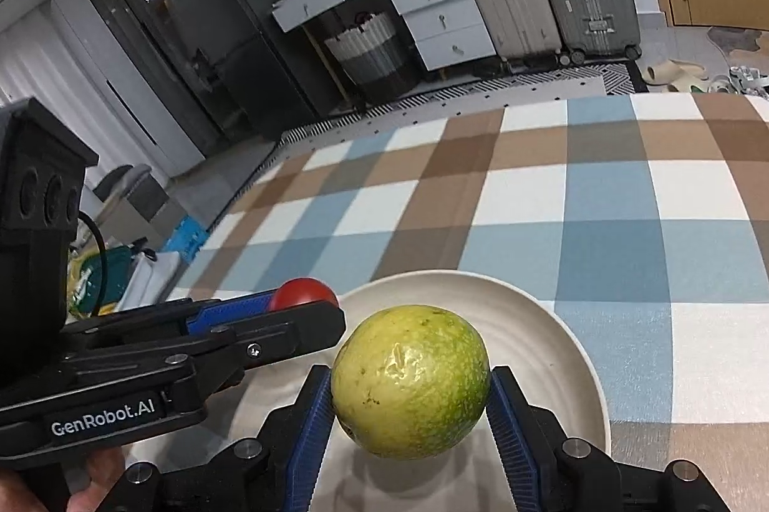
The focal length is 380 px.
In pixel coordinates where y counts downward from the top row, which of the red tomato at x=300, y=291 or the large green-yellow fruit at x=411, y=375 has the larger y value?
the large green-yellow fruit

If you moved straight from the lens to each object at the same pace, which trip, to the red tomato at x=300, y=291 or the large green-yellow fruit at x=411, y=375, would be quicker?
the large green-yellow fruit

If the image were displayed upside down on a monitor, which of the red tomato at x=300, y=291 or the large green-yellow fruit at x=411, y=375 would a viewer see further up the screen?
the large green-yellow fruit

